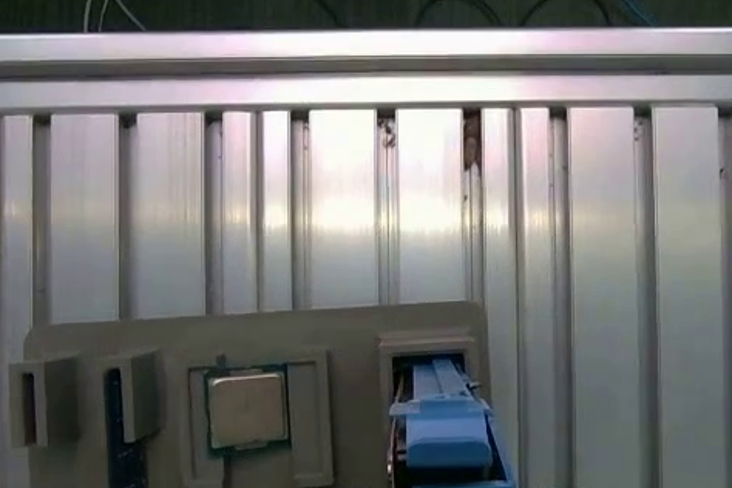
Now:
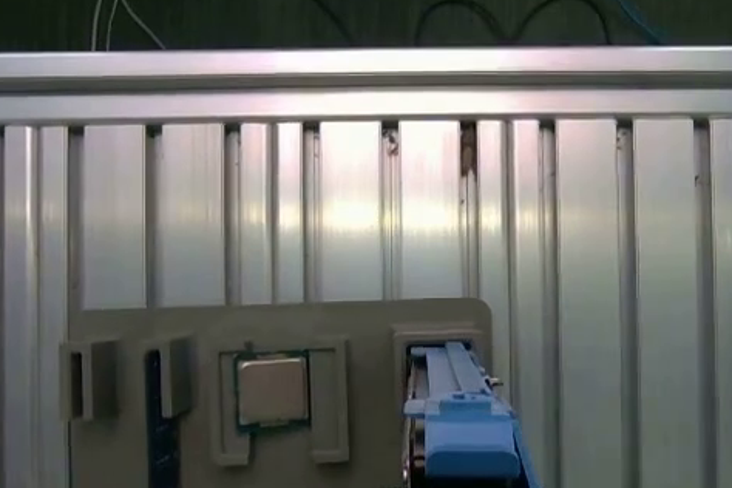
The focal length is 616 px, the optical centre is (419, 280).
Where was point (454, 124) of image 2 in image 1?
[457, 112]
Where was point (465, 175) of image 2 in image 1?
[468, 168]
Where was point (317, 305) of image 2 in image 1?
[299, 312]
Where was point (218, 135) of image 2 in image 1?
[198, 125]
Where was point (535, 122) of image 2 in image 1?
[544, 111]
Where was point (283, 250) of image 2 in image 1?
[269, 254]
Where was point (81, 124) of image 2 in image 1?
[47, 113]
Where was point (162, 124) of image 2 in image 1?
[137, 113]
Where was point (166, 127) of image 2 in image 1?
[141, 116]
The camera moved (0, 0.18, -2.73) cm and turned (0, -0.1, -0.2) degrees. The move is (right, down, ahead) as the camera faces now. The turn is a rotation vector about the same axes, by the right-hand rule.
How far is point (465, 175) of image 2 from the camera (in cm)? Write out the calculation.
Same point in image 1: (468, 168)
Lens distortion: small
Without the rotation = (468, 168) rotated by (0, 0.1, 0.2) degrees = (469, 168)
Parallax in y = 168 − 175 = -7 px, too small to triangulate
Depth by eye ≈ 31.5 cm
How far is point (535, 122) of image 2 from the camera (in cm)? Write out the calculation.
Same point in image 1: (544, 111)
Lens distortion: small
Without the rotation = (544, 111) rotated by (0, 0.1, 0.2) degrees = (546, 111)
Parallax in x = 546 − 535 = 11 px
Pixels from centre = 546 − 419 = 127 px
Depth = (focal length × move right − pixels from centre × move ahead) ÷ parallax = (616 × 0 − 127 × (-2.73)) ÷ 11 = (0 − (-346.71)) ÷ 11 = 346.71 ÷ 11 = 31.5 cm
